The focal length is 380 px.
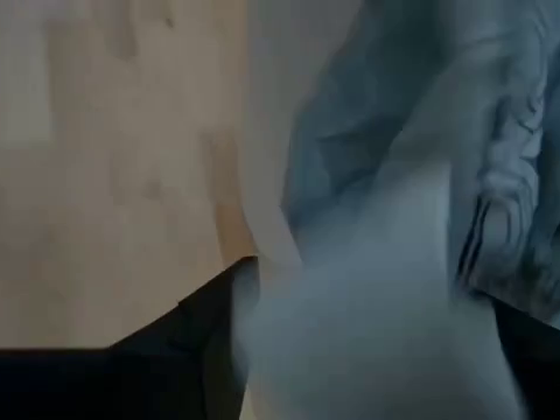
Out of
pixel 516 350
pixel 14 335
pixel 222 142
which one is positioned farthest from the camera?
pixel 222 142

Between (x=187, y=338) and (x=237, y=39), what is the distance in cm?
43.0

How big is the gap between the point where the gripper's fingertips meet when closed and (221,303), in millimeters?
40

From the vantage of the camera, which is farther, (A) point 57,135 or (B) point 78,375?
(A) point 57,135

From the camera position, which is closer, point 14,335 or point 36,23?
point 14,335

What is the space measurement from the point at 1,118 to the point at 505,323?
1.402 feet

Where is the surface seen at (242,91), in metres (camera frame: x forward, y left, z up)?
(0.411, 0.041, 0.128)

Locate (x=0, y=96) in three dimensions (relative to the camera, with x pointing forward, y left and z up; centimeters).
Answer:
(36.3, 26.2, 10.7)

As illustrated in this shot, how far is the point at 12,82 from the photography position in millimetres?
369

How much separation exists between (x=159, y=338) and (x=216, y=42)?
1.385 feet

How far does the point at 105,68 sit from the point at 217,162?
15.3 cm

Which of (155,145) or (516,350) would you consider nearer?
(516,350)

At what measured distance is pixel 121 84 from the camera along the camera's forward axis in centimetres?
38.9

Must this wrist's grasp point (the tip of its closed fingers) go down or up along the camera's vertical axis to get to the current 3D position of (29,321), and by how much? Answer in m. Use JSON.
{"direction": "down", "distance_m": 0.070}

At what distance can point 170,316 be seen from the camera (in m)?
0.071

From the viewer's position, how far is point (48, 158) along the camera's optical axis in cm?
35.1

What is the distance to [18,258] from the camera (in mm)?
319

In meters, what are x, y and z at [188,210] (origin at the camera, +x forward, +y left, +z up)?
(0.357, 0.085, -0.001)

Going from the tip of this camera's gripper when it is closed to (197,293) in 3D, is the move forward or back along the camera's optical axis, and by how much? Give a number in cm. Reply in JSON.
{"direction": "back", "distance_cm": 2.6}

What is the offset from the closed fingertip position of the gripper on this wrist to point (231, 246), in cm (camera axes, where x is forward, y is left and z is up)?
(24.5, 5.9, -1.5)

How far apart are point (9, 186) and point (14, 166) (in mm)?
19

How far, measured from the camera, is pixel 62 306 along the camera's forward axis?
313mm

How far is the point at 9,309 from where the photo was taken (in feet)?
1.005

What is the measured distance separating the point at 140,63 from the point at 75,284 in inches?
9.10

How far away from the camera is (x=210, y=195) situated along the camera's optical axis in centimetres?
36.6

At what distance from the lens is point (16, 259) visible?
1.047ft

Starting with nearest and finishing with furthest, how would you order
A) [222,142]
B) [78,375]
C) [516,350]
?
1. [78,375]
2. [516,350]
3. [222,142]
